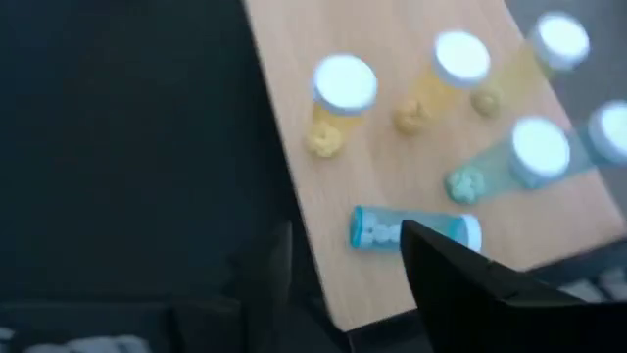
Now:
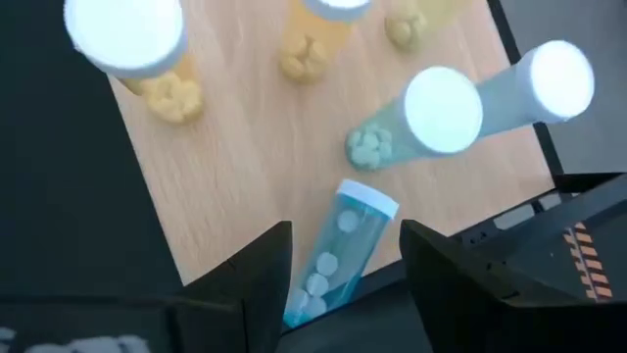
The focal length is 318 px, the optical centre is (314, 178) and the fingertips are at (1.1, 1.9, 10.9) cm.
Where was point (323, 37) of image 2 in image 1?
[440, 100]
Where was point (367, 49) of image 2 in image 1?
[458, 114]
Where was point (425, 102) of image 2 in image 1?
[528, 140]
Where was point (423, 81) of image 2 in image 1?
[527, 127]
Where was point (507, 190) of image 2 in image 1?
[584, 229]
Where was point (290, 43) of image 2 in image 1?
[407, 106]
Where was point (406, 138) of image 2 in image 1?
[512, 165]
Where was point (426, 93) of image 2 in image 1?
[528, 134]
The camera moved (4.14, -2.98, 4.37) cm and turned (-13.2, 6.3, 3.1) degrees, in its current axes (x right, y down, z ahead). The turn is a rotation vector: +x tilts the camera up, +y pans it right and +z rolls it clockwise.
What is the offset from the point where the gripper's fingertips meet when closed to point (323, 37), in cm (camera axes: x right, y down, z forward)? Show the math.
Match in image 1: (440, 100)
Lens distortion: small
Corrected for the turn = (440, 100) rotated by (13.2, -6.3, -3.1) degrees = (404, 14)
Disparity in x = 404 − 323 = 81 px
Pixels from centre = 404 − 314 = 90 px
Depth = (focal length × move right − pixels from centre × move ahead) / disparity = (318 × 4.14 − 90 × 4.37) / 81 = (1316.52 − 393.3) / 81 = 923.22 / 81 = 11.4 cm
Right of the camera = (x − centre x) × depth / focal length = (323 − 314) × 11.4 / 318 = 0.3 cm
Down from the camera = (y − centre y) × depth / focal length = (37 − 178) × 11.4 / 318 = -5.1 cm
From the fingertips = (right, down, depth) − fingertips = (0.3, -5.1, 11.4) − (1.1, 1.9, 10.9) = (-0.8, -7.0, 0.5) cm
Between the fingers? no
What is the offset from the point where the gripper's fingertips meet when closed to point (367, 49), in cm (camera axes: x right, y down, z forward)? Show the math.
Match in image 1: (458, 114)
Lens distortion: small
Corrected for the turn = (458, 114) rotated by (13.2, -6.3, -3.1) degrees = (421, 30)
Disparity in x = 421 − 367 = 54 px
Pixels from centre = 421 − 314 = 107 px
Depth = (focal length × move right − pixels from centre × move ahead) / disparity = (318 × 4.14 − 107 × 4.37) / 54 = (1316.52 − 467.59) / 54 = 848.93 / 54 = 15.7 cm
Right of the camera = (x − centre x) × depth / focal length = (367 − 314) × 15.7 / 318 = 2.6 cm
Down from the camera = (y − centre y) × depth / focal length = (49 − 178) × 15.7 / 318 = -6.4 cm
From the fingertips = (right, down, depth) − fingertips = (2.6, -6.4, 15.7) − (1.1, 1.9, 10.9) = (1.5, -8.3, 4.8) cm
Between the fingers? no
